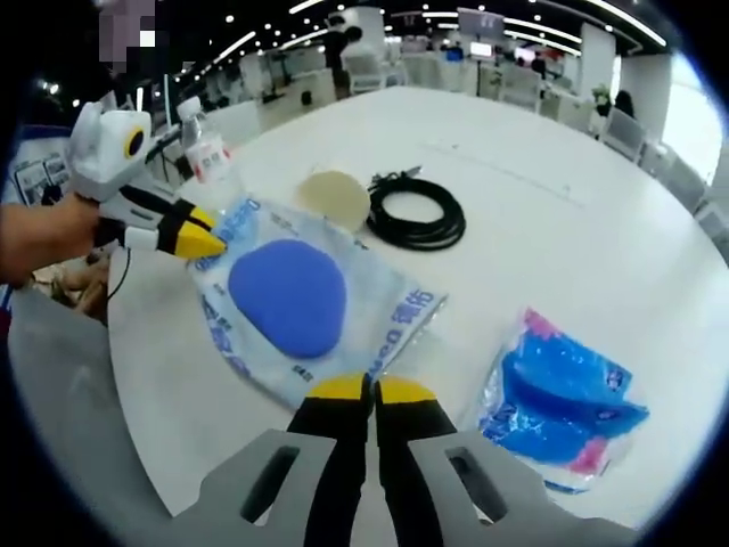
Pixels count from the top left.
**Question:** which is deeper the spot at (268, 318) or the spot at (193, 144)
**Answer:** spot at (193, 144)

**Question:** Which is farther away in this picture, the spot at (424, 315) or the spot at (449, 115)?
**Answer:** spot at (449, 115)

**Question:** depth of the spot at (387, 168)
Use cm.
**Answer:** 32.2

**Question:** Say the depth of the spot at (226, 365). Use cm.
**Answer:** 16.1

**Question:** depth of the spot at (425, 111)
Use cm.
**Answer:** 52.4

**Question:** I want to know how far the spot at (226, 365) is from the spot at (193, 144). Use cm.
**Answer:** 26.5

